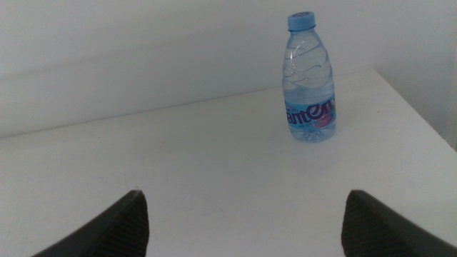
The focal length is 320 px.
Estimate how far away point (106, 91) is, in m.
0.66
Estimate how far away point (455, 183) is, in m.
0.32
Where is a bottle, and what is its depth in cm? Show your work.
Position in the image: (308, 86)
Opposite edges: (282, 80), (332, 74)
Span in pixels = √((332 - 282)² + (80 - 74)²) = 50 px
Actual span ≈ 6.2 cm
Depth = focal length × actual span / span in pixels = 320 × 6.2 / 50 = 39.7 cm
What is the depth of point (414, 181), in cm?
33.7
